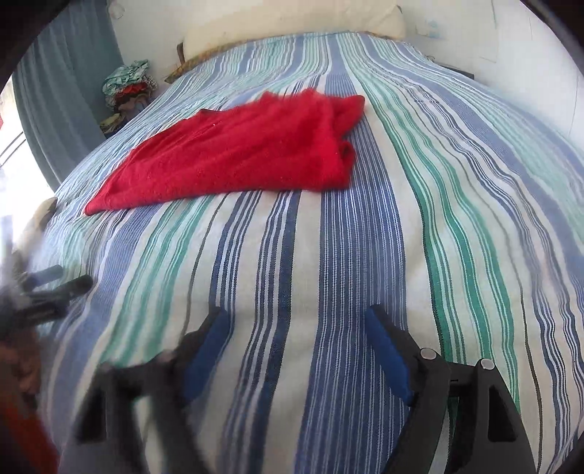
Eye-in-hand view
<question>How far into the scene is the bedspread at pixel <328, 255>, counting from the camera? Give it in m.</question>
<answer>Seen from the camera, the bedspread at pixel <328, 255> lies at a depth of 0.120 m.</answer>
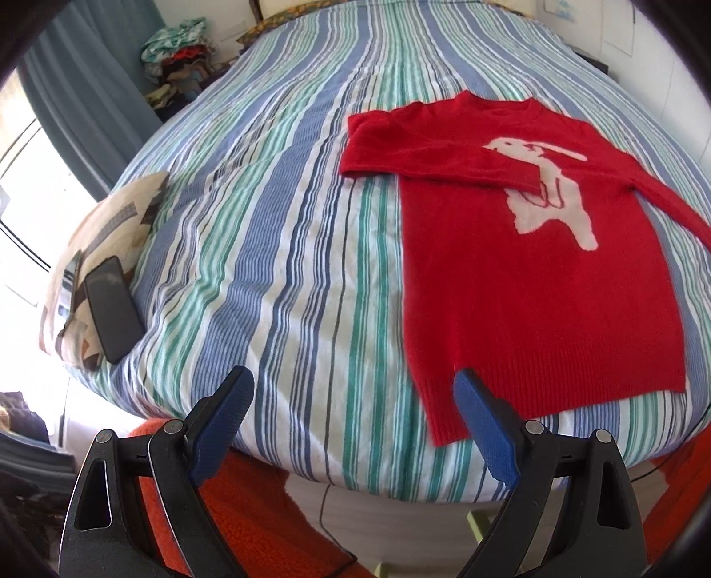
<question>How far into the scene is the white animal motif at pixel <546, 187>, counting from the camera? Give it in m.</question>
<answer>Seen from the camera, the white animal motif at pixel <546, 187> lies at a depth of 0.249 m.</answer>
